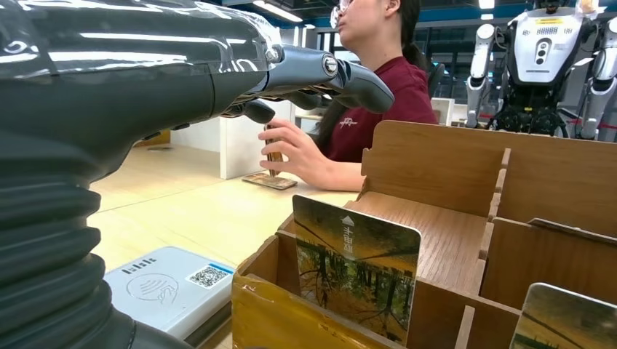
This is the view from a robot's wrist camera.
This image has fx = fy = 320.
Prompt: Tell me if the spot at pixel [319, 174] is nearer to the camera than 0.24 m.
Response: No.

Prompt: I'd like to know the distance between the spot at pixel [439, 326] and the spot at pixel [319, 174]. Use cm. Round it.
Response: Looks like 41 cm.

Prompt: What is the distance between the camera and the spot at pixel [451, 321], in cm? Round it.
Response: 13 cm from the camera.

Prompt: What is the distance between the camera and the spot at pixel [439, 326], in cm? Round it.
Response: It's about 13 cm away.

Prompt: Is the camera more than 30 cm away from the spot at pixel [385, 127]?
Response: No.

